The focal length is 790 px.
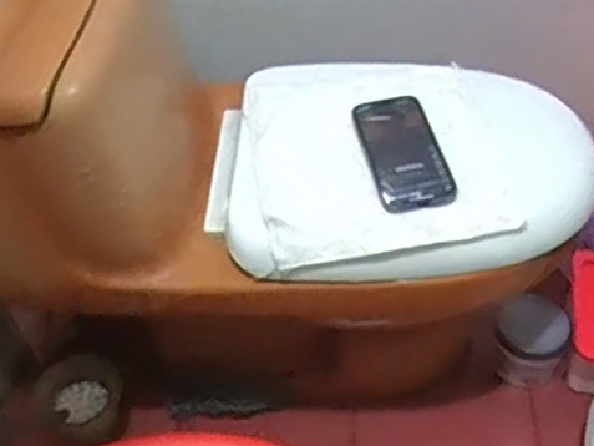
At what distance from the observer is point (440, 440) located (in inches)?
42.17

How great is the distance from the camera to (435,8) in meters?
1.337

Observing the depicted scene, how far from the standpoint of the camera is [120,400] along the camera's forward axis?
106.8 cm

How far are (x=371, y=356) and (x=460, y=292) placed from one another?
0.279 meters

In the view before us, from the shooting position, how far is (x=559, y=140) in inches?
35.52

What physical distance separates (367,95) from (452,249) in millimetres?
223

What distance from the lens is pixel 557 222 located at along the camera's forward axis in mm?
834

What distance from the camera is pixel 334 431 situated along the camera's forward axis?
1052 millimetres

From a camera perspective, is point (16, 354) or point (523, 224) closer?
point (523, 224)

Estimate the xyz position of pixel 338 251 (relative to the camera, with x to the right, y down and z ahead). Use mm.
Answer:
(42, 28, 802)

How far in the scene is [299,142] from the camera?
2.875 feet

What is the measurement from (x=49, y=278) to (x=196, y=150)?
0.241m

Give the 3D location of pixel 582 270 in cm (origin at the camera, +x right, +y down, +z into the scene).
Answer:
(40.6, 6.8, 111.9)

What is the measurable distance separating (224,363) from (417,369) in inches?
10.79

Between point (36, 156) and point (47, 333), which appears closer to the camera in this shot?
point (36, 156)

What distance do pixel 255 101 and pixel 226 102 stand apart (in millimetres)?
95

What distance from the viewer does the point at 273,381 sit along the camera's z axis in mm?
1140

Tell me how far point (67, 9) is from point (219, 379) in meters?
0.583

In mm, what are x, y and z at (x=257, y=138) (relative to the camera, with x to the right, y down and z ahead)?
(-44, -94, 890)

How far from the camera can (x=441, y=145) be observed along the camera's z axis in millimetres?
862

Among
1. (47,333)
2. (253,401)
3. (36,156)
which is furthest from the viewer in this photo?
(253,401)

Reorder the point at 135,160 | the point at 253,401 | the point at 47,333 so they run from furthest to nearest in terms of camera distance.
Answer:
the point at 253,401, the point at 47,333, the point at 135,160

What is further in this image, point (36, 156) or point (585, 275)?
point (585, 275)
